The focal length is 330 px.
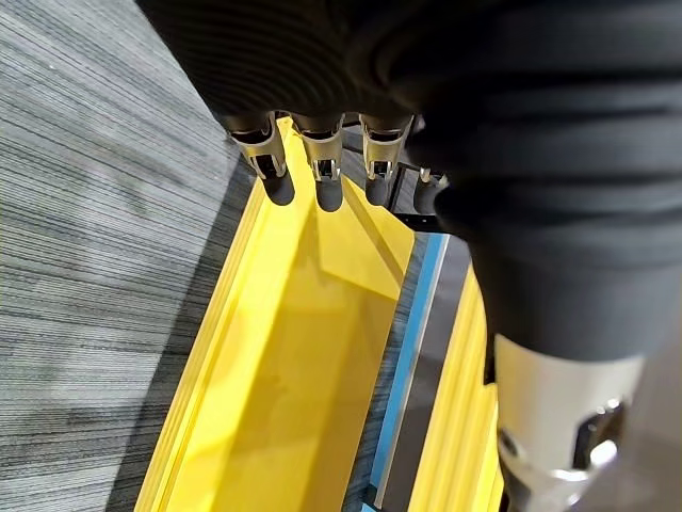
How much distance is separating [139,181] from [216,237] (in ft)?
0.466

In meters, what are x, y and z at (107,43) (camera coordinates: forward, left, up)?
(0.466, 0.338, 0.325)

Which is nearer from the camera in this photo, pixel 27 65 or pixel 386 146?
pixel 386 146

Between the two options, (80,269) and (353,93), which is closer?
(353,93)

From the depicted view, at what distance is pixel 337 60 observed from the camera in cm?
6.8

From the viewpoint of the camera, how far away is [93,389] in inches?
18.67

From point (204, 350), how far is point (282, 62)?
407mm

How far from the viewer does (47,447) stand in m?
0.438

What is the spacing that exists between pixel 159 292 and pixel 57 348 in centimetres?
14.2

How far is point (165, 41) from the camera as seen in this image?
0.071 metres

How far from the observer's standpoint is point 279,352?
19.40 inches

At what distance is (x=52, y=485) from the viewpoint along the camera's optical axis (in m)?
0.444

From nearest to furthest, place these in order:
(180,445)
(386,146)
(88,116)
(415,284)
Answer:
1. (386,146)
2. (180,445)
3. (88,116)
4. (415,284)

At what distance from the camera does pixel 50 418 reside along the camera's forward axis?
44.0cm

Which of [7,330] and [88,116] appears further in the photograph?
[88,116]

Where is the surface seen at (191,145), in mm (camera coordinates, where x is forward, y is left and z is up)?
(554, 260, 215)

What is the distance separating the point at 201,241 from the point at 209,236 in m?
0.017

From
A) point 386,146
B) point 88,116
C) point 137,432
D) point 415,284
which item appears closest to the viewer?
point 386,146

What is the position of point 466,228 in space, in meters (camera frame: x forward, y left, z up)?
(0.059, -0.021, 0.008)

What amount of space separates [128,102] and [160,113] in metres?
0.043

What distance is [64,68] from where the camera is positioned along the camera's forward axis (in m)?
0.435

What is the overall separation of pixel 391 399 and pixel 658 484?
62.3cm

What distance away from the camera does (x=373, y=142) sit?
13.6 cm
